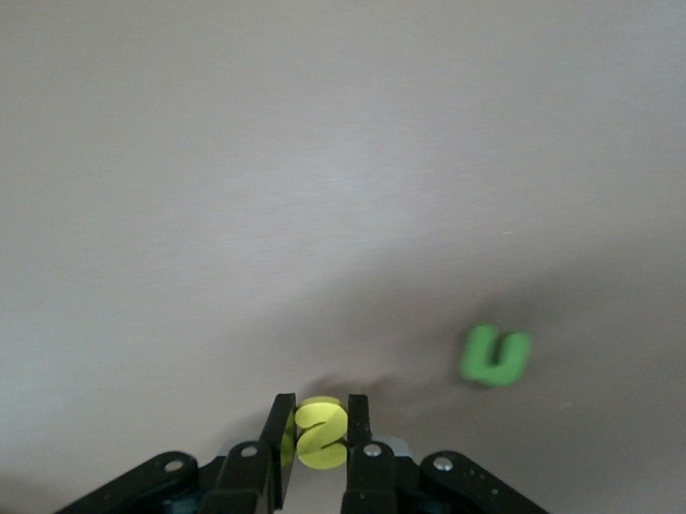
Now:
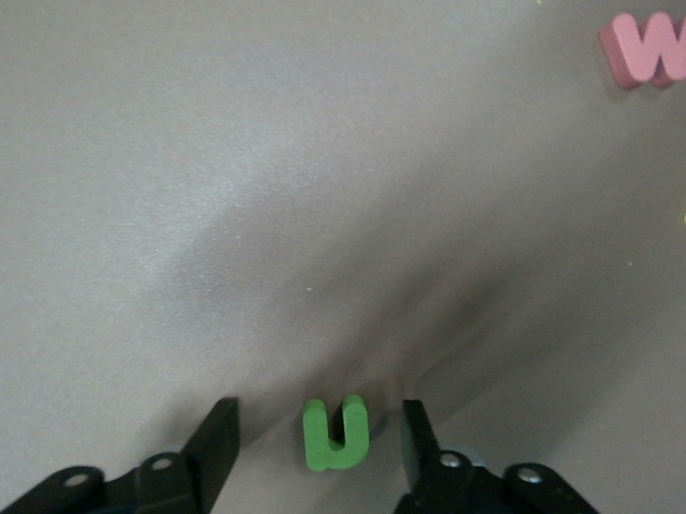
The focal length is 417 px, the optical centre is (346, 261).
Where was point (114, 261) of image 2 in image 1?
[365, 162]
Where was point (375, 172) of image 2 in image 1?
[593, 153]
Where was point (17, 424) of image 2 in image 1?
[255, 261]
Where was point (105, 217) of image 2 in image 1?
[370, 128]
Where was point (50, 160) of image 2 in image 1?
[346, 75]
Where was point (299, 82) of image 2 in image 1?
[553, 65]
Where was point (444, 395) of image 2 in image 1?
[592, 358]
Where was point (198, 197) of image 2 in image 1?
[444, 132]
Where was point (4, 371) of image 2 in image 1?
[260, 218]
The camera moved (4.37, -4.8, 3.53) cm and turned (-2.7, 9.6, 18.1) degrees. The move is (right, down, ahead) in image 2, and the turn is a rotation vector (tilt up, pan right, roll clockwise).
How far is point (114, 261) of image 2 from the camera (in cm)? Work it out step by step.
Match in image 1: (365, 162)
Lens distortion: small
With the camera's turn undone = (365, 162) rotated by (2.7, -9.6, -18.1) degrees = (260, 150)
Shift in x = 260 - 114 = 146 px
Pixels from centre = 260 - 346 = -86 px
Depth = (focal length * move right - pixels from centre * move ahead) / shift = (417 * 4.37 - (-86) * 3.53) / 146 = (1822.29 - (-303.58)) / 146 = 2125.87 / 146 = 14.6 cm
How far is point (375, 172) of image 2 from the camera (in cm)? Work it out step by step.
Match in image 1: (593, 153)
Lens distortion: small
With the camera's turn undone = (593, 153) rotated by (2.7, -9.6, -18.1) degrees = (466, 83)
Shift in x = 466 - 375 = 91 px
Pixels from centre = 466 - 346 = 120 px
Depth = (focal length * move right - pixels from centre * move ahead) / shift = (417 * 4.37 - 120 * 3.53) / 91 = (1822.29 - 423.6) / 91 = 1398.69 / 91 = 15.4 cm
